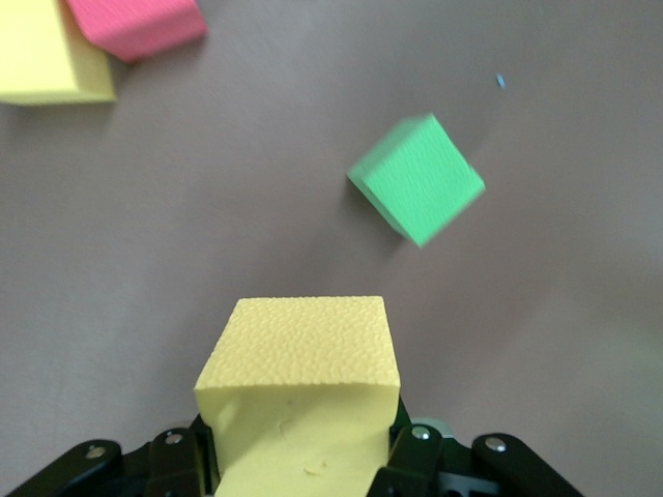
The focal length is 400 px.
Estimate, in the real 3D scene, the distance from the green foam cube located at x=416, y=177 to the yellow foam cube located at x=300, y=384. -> About 18.0 centimetres.
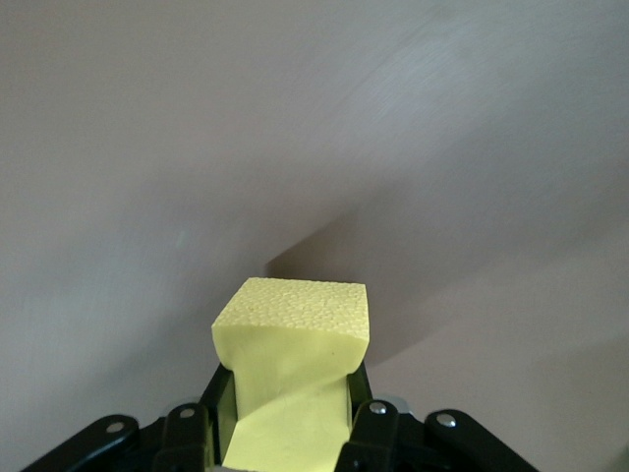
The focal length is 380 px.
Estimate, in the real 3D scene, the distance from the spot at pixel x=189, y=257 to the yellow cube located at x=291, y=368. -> About 10.4 centimetres.
